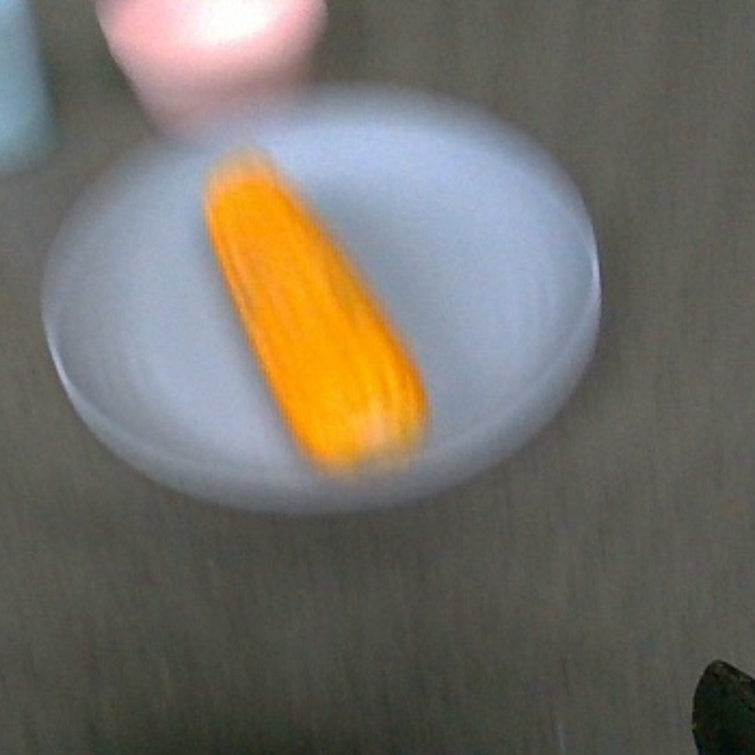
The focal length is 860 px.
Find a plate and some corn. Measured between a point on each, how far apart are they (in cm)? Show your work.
Plate: at (464, 226), depth ≈ 39.2 cm
Corn: at (338, 368), depth ≈ 30.7 cm
Offset across the image ≈ 10.1 cm
Depth offset = 39.2 − 30.7 = 8.5 cm
Straight-line distance = √(offset across the image² + depth offset²) = √(10.1² + 8.5²) = 13.2 cm
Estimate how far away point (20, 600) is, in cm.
31.7
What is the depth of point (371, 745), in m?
0.272
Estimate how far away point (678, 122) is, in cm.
43.8
